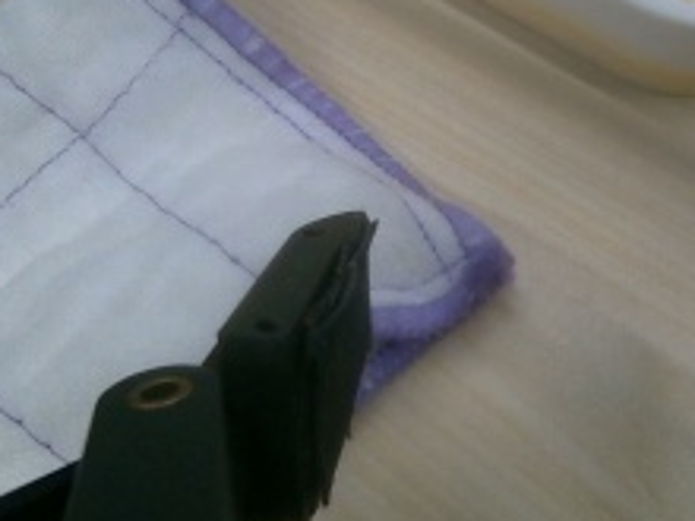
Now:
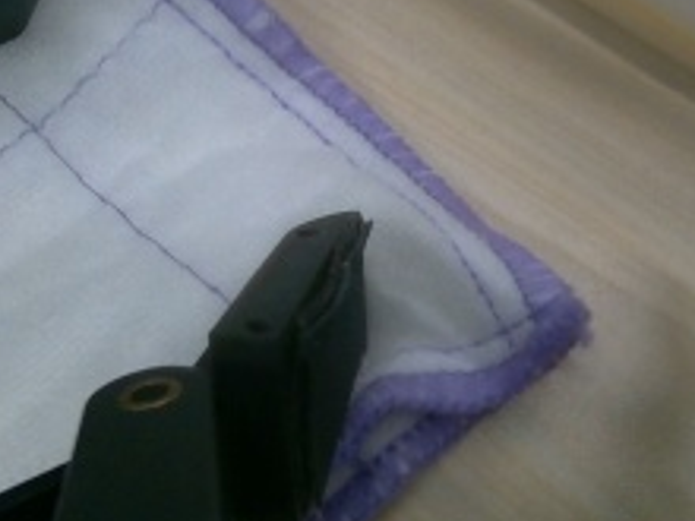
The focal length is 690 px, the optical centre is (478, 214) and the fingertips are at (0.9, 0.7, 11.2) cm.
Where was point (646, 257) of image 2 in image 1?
[570, 221]
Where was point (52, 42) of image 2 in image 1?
[92, 67]
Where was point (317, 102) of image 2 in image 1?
[301, 107]
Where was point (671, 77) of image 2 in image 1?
[593, 78]
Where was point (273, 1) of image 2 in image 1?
[263, 29]
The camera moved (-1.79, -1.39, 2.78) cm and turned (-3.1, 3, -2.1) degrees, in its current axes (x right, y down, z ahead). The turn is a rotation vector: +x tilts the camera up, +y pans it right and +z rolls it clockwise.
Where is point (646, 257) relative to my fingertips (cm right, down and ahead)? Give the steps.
In image 1: (570, 221)
Lens distortion: small
With the camera's turn undone = (570, 221) rotated by (3.1, -3, 2.1) degrees = (534, 186)
Parallax in x = 534 − 646 = -112 px
Pixels from centre = 534 − 478 = 56 px
Depth = (focal length × move right − pixels from centre × move ahead) ÷ parallax = (690 × (-1.79) − 56 × 2.78) ÷ (-112) = (-1235.1 − 155.68) ÷ (-112) = -1390.78 ÷ (-112) = 12.4 cm
Right of the camera = (x − centre x) × depth ÷ focal length = (646 − 478) × 12.4 ÷ 690 = 3.0 cm
Down from the camera = (y − centre y) × depth ÷ focal length = (257 − 214) × 12.4 ÷ 690 = 0.8 cm
Offset = (right, down, depth) − fingertips = (3.0, 0.8, 12.4) − (0.9, 0.7, 11.2) = (2.1, 0.1, 1.2) cm
If I closed now, would that point be between the fingertips? maybe
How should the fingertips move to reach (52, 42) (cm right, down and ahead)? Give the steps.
In image 1: (92, 67)
Lens distortion: small
With the camera's turn undone = (92, 67) rotated by (3.1, -3, 2.1) degrees = (44, 7)
Parallax in y = 7 − 42 = -35 px
Pixels from centre = 7 − 214 = -207 px
Depth = (focal length × move down − pixels from centre × move ahead) ÷ parallax = (690 × (-1.39) − (-207) × 2.78) ÷ (-35) = (-959.1 − (-575.46)) ÷ (-35) = -383.64 ÷ (-35) = 11.0 cm
Right of the camera = (x − centre x) × depth ÷ focal length = (52 − 478) × 11.0 ÷ 690 = -6.8 cm
Down from the camera = (y − centre y) × depth ÷ focal length = (42 − 214) × 11.0 ÷ 690 = -2.7 cm
Offset = (right, down, depth) − fingertips = (-6.8, -2.7, 11.0) − (0.9, 0.7, 11.2) = (-7.7, -3.4, -0.2) cm
If I closed now, would that point be between the fingertips? no
